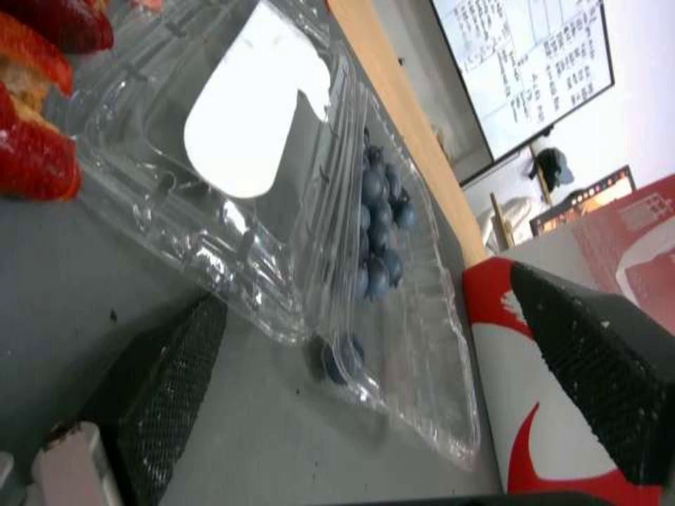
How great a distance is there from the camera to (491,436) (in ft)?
1.189

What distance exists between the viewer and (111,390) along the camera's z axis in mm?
73

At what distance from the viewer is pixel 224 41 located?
0.178 m

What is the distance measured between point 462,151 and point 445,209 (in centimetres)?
304.8

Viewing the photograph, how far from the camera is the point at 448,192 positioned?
24.66 inches

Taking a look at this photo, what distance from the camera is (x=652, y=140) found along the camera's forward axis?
2738 mm

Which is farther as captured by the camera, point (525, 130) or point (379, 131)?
point (525, 130)

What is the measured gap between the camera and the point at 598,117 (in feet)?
8.781

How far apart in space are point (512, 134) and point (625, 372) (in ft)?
10.482

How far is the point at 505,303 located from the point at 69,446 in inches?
16.95

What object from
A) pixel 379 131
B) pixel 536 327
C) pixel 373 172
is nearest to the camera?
pixel 536 327

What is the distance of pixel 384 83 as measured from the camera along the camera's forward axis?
1.526 ft

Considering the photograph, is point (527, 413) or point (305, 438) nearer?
point (305, 438)

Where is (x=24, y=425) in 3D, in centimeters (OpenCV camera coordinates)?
(-6.7, 2.8, 7.3)

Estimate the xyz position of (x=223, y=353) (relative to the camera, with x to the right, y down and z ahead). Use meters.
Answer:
(-0.040, 0.026, 0.119)

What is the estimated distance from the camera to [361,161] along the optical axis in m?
0.206

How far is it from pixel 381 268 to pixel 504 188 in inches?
130.22

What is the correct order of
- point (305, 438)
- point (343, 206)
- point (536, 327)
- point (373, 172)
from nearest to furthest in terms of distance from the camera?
point (536, 327) → point (305, 438) → point (343, 206) → point (373, 172)

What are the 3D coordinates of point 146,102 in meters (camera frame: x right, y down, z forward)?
(-0.070, -0.042, 0.124)

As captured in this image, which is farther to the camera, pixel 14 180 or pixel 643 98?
pixel 643 98

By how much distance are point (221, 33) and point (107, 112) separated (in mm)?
87

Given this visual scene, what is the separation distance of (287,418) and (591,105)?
10.935 feet

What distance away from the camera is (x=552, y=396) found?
33.3 cm
